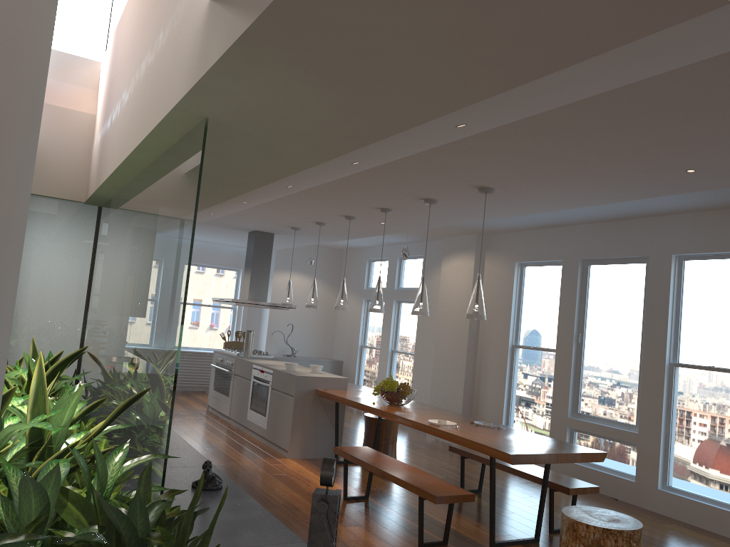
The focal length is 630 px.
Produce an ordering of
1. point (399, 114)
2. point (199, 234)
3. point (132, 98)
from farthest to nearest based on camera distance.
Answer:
point (199, 234), point (132, 98), point (399, 114)

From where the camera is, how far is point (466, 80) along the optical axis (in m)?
2.11

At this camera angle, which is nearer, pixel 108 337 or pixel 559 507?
pixel 108 337

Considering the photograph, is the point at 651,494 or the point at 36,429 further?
the point at 651,494

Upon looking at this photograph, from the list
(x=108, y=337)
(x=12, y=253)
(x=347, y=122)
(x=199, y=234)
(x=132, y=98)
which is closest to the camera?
(x=12, y=253)

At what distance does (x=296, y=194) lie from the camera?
18.9 feet

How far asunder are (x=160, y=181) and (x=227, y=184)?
30.8 inches

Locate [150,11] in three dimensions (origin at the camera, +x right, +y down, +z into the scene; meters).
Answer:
(-1.25, -1.52, 3.67)

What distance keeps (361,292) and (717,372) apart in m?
6.23

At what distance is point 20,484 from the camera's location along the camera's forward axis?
6.16 feet

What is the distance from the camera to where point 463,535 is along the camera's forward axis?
4489mm

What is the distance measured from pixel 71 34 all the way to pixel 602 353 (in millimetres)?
6681

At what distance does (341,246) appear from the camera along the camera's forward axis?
10.9 meters

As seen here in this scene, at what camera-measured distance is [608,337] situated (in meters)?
6.42

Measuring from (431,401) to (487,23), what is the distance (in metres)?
7.23

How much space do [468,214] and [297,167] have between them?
2.67 metres

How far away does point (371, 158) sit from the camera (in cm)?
373

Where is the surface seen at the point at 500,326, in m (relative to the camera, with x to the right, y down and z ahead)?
(1.65, 0.65, 7.71)

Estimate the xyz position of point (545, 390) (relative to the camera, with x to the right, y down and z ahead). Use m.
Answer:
(2.02, 1.31, 7.05)

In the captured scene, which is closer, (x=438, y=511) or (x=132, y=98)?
(x=132, y=98)

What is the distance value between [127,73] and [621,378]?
5152mm

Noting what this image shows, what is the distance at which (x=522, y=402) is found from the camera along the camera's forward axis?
24.1ft

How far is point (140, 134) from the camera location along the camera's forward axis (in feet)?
11.1
